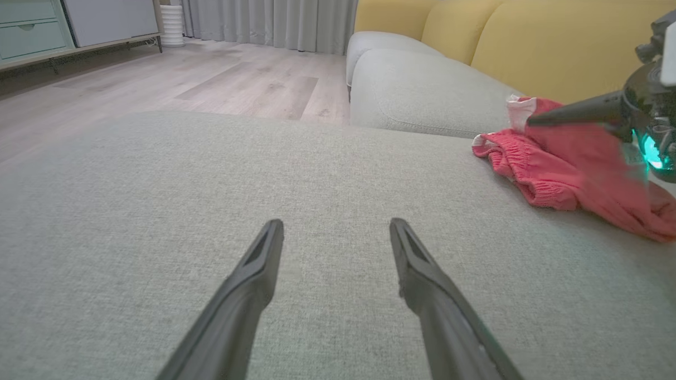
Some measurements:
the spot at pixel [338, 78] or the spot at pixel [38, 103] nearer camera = The spot at pixel [38, 103].
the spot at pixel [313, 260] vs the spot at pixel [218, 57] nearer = The spot at pixel [313, 260].
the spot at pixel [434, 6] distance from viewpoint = 237 centimeters.
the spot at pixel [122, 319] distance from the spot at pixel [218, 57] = 299 centimeters.
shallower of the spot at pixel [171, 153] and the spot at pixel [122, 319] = The spot at pixel [122, 319].
